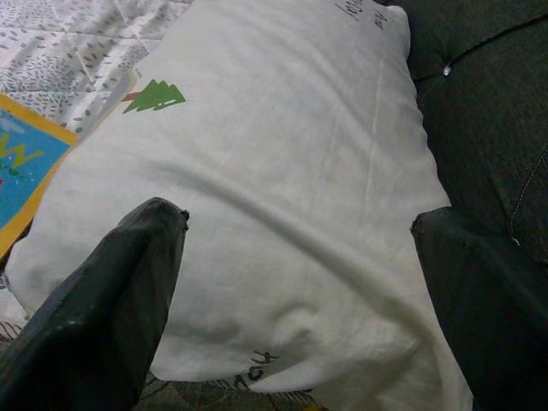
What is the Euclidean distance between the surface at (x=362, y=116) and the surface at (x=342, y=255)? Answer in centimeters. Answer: 12.6 cm.
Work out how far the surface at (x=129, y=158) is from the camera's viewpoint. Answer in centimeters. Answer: 22.4 cm.
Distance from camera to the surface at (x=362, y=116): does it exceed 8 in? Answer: Yes.
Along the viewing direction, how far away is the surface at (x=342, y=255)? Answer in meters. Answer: 0.202 m.
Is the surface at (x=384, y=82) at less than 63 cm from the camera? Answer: Yes.
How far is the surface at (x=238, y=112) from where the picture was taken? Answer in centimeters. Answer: 24.2 cm.
